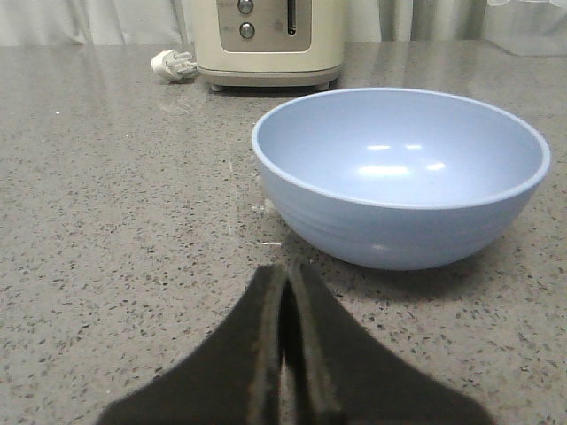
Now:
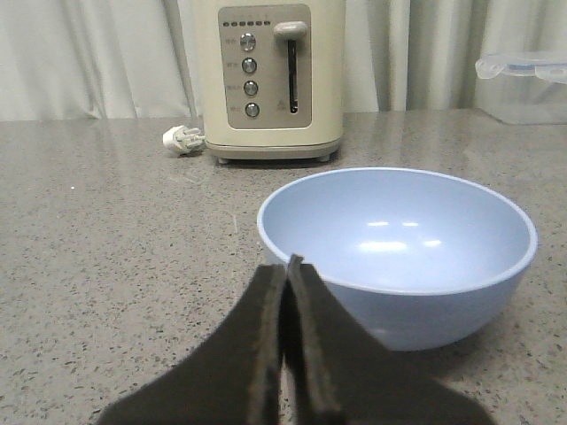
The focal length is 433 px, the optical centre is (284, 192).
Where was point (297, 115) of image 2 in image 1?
[295, 37]
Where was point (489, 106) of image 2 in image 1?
[498, 37]
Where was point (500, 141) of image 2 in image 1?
[507, 72]
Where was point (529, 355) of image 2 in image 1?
[530, 277]
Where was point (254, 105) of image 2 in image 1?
[249, 25]
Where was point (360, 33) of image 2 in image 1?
out of view
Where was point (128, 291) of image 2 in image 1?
[117, 213]
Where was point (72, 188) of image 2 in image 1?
[57, 113]
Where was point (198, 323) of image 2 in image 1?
[191, 244]
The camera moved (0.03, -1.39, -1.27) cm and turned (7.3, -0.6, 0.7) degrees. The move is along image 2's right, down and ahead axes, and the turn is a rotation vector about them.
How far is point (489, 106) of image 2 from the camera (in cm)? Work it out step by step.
Same point in image 1: (498, 37)
Lens distortion: small
With the camera's turn undone = (498, 37) rotated by (-7.3, 0.6, -0.7) degrees = (494, 94)
Shift in y = 94 - 106 = -12 px
Pixels from centre = 94 - 192 = -98 px
Depth = (focal length × move down - pixels from centre × move ahead) / shift = (433 × (-1.39) - (-98) × (-1.27)) / (-12) = (-601.87 - 124.46) / (-12) = -726.33 / (-12) = 60.5 cm
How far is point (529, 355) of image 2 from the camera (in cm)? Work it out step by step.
Same point in image 1: (530, 277)
Lens distortion: small
With the camera's turn undone = (530, 277) rotated by (-7.3, 0.6, -0.7) degrees = (546, 334)
Shift in y = 334 - 355 = -21 px
Pixels from centre = 334 - 192 = 142 px
Depth = (focal length × move down - pixels from centre × move ahead) / shift = (433 × (-1.39) - 142 × (-1.27)) / (-21) = (-601.87 - (-180.34)) / (-21) = -421.53 / (-21) = 20.1 cm
